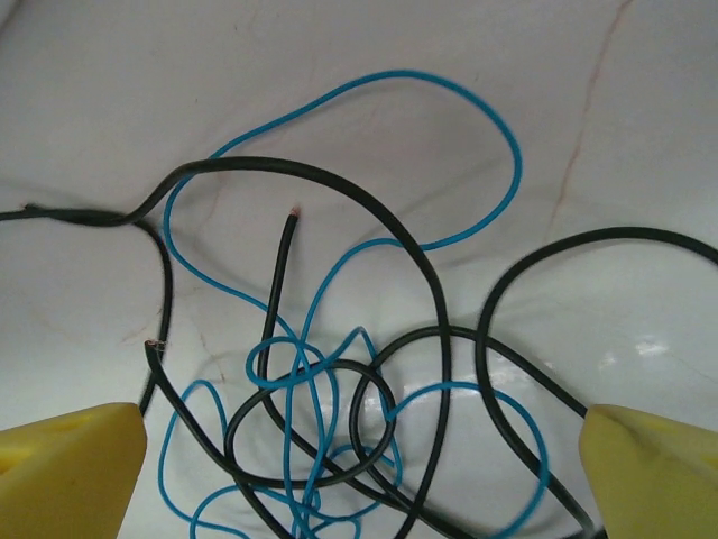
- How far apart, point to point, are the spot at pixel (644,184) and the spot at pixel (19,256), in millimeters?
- Roughly 219mm.
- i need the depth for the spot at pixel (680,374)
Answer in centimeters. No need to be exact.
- Depth: 13cm.
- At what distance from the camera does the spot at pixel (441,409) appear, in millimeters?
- 147mm or so.
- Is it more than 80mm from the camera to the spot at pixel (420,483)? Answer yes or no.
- Yes.
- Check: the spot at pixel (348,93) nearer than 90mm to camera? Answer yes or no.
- No.
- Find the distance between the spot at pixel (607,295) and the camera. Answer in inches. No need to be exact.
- Maybe 5in.
